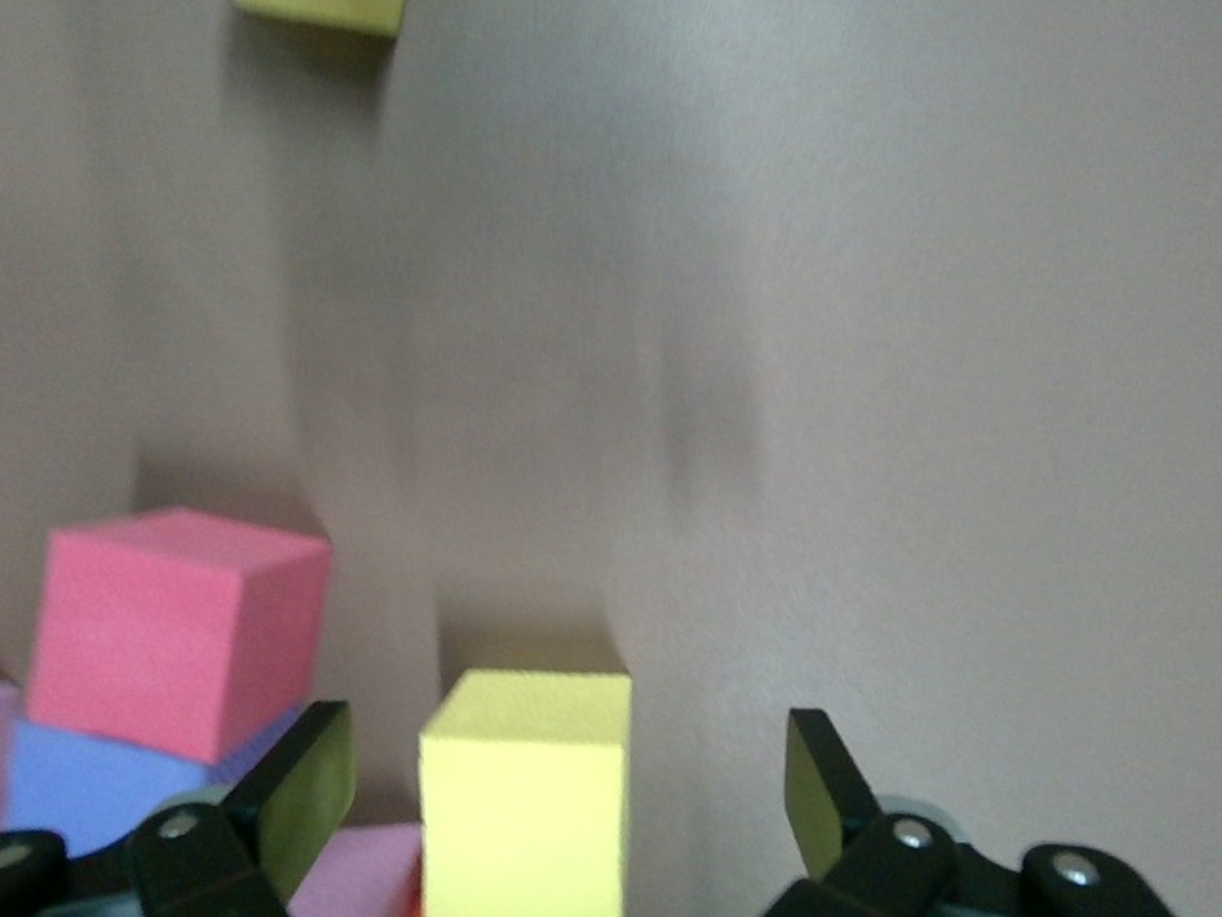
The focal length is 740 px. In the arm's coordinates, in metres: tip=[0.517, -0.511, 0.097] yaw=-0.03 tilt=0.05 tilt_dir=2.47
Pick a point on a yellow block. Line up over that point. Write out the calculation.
Yellow block: pixel (524, 749)
Where the gripper would land: (601, 621)
Error right in the image ≈ -0.017 m
Error up in the image ≈ -0.016 m
Image right, in the arm's axes = (cos(yaw), sin(yaw)) = (cos(-0.03), sin(-0.03)) = (1.000, -0.030)
Image up, in the arm's axes = (-sin(yaw), cos(yaw)) = (0.030, 1.000)
Move = error right · image right + error up · image up = -0.017 · (1.000, -0.030) + (-0.016) · (0.030, 1.000) = (-0.017, -0.015) m
Goal = tip + move = (0.517, -0.511) + (-0.017, -0.015) = (0.500, -0.526) m
Distance to move = √((-0.017)² + (-0.015)²) = 0.023 m
Lined up before the move (within 0.02 m)? 0.023 ≥ 0.02, so no
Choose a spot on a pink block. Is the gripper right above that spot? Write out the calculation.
Pink block: pixel (180, 621)
Where the gripper would land: (601, 621)
Error right in the image ≈ -0.111 m
Error up in the image ≈ 0.020 m
Image right, in the arm's axes = (cos(yaw), sin(yaw)) = (cos(-0.03), sin(-0.03)) = (1.000, -0.030)
Image up, in the arm's axes = (-sin(yaw), cos(yaw)) = (0.030, 1.000)
Move = error right · image right + error up · image up = -0.111 · (1.000, -0.030) + 0.020 · (0.030, 1.000) = (-0.110, 0.023) m
Goal = tip + move = (0.517, -0.511) + (-0.110, 0.023) = (0.407, -0.488) m
Distance to move = √((-0.110)² + 0.023²) = 0.112 m
Lined up (within 0.02 m)? 0.112 ≥ 0.02, so no
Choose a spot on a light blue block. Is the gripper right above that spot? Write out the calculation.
Light blue block: pixel (86, 788)
Where the gripper would land: (601, 621)
Error right in the image ≈ -0.137 m
Error up in the image ≈ -0.026 m
Image right, in the arm's axes = (cos(yaw), sin(yaw)) = (cos(-0.03), sin(-0.03)) = (1.000, -0.030)
Image up, in the arm's axes = (-sin(yaw), cos(yaw)) = (0.030, 1.000)
Move = error right · image right + error up · image up = -0.137 · (1.000, -0.030) + (-0.026) · (0.030, 1.000) = (-0.138, -0.022) m
Goal = tip + move = (0.517, -0.511) + (-0.138, -0.022) = (0.379, -0.533) m
Distance to move = √((-0.138)² + (-0.022)²) = 0.140 m
Lined up (within 0.02 m)? 0.140 ≥ 0.02, so no
